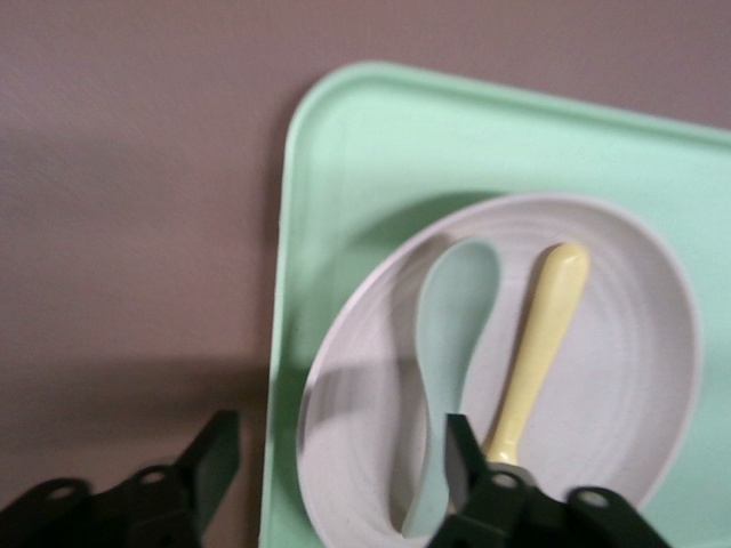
shift to point the fingers at the tray at <394, 145> (inches; positive means right and down):
[1, -4]
fingertips to the plate at <608, 421> (inches):
6
claw tip to the spoon at <564, 271> distance (inches):
5
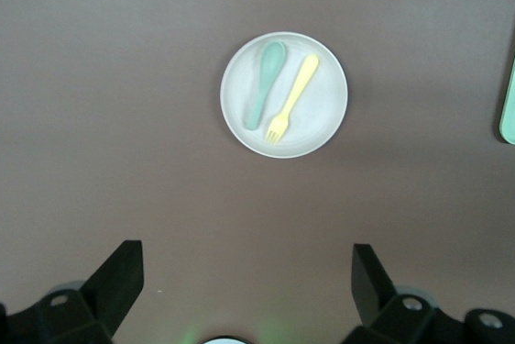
shift to point the fingers at the spoon at <274, 51> (inches; positive means right and down):
[1, -6]
fingertips to the fork at <279, 125> (inches):
17
claw tip to the plate at <317, 114> distance (inches):
17
